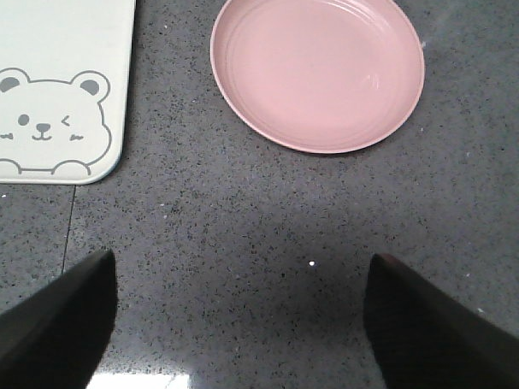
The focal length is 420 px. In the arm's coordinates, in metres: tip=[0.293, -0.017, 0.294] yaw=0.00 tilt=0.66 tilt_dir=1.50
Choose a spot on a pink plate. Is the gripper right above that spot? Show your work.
Pink plate: pixel (318, 65)
Going straight down, the gripper lands at: (222, 297)
Error right in the image ≈ 0.088 m
Error up in the image ≈ 0.221 m
Image right, in the arm's axes = (cos(yaw), sin(yaw)) = (cos(0.00), sin(0.00)) = (1.000, 0.000)
Image up, in the arm's axes = (-sin(yaw), cos(yaw)) = (0.000, 1.000)
Move = error right × image right + error up × image up = 0.088 × (1.000, 0.000) + 0.221 × (0.000, 1.000) = (0.088, 0.221) m
Goal = tip + move = (0.293, -0.017) + (0.088, 0.221) = (0.381, 0.204) m
Length of the move = √(0.088² + 0.221²) = 0.238 m
Lined up (within 0.02 m)? 0.238 ≥ 0.02, so no
